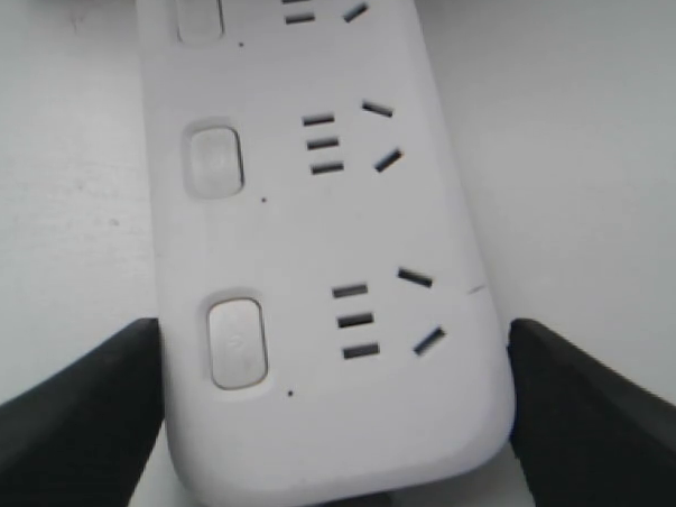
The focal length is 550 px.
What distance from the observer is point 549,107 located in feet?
0.523

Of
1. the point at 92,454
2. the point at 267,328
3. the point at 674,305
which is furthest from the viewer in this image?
the point at 674,305

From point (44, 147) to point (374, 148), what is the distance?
0.095 meters

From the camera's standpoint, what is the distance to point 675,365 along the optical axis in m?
0.140

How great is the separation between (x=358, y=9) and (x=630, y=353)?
0.356 ft

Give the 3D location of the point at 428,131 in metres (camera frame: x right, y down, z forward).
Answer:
(0.020, -0.027, 0.124)

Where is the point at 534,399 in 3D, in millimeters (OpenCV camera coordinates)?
(38, 28, 108)

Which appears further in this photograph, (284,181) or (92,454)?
(284,181)

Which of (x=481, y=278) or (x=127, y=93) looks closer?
(x=481, y=278)

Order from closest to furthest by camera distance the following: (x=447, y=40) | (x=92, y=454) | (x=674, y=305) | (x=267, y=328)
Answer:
(x=92, y=454) → (x=267, y=328) → (x=674, y=305) → (x=447, y=40)

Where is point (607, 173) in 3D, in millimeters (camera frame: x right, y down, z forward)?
(74, -22, 154)

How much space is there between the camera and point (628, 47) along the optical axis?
6.50 inches

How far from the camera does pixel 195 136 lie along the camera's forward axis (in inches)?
4.77

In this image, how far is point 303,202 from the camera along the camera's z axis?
4.60 inches

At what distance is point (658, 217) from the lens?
5.93 inches

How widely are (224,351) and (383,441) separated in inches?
1.37

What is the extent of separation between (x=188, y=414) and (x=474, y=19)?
0.138m

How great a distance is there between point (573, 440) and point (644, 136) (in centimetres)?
10.1

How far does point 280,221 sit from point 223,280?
1.7cm

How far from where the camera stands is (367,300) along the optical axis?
0.367 ft

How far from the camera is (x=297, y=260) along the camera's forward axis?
0.372ft

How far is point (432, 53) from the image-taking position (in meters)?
0.164
